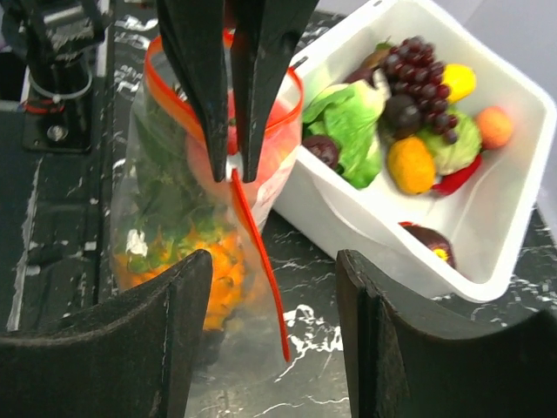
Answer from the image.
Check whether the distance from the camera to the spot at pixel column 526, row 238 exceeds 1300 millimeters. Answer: no
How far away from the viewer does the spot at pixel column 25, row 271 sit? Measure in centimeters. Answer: Looks like 37.3 centimeters.
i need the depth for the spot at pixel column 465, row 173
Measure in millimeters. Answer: The depth is 588 millimeters.
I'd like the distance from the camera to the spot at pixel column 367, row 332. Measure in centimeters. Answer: The spot at pixel column 367, row 332 sits about 9.0 centimeters away.
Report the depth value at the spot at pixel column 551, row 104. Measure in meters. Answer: About 0.550 meters from the camera.
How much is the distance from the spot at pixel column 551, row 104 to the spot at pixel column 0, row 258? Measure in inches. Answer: Best guess: 28.9 inches.
